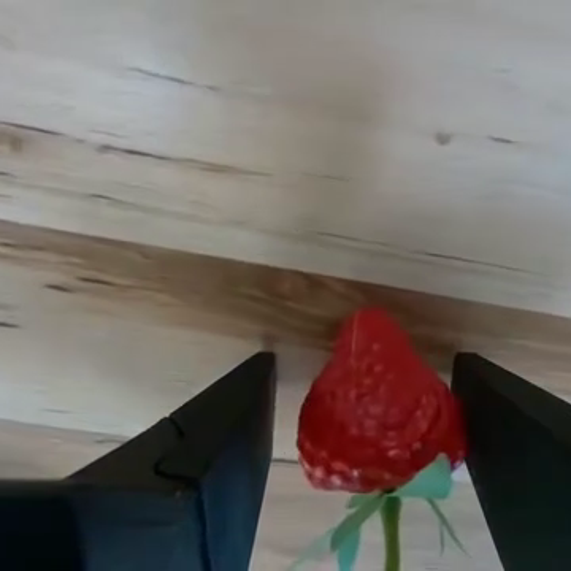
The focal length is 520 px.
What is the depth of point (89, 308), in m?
0.106
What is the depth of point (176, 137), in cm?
9.7
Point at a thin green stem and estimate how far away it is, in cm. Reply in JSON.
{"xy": [392, 524], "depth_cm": 11.4}
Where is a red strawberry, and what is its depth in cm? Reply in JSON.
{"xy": [381, 411], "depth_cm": 8.8}
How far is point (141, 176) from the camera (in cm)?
9.9
